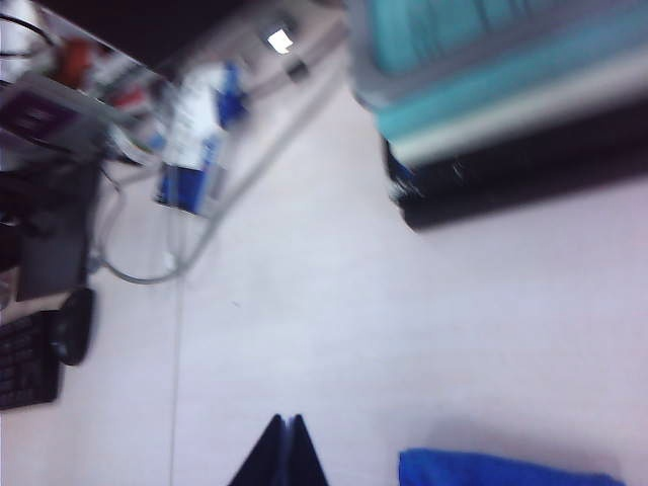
The direct distance between the bright-blue rag located at <423, 468> and the black mouse located at <73, 321> works out to 54.7 centimetres.
Depth comparison of the bright-blue rag and the black mouse located at <73, 321>: the farther is the black mouse.
In camera coordinates, the black keyboard has a depth of 70.7 centimetres.
The longest side of the black mouse located at <73, 321> is approximately 10.4 centimetres.
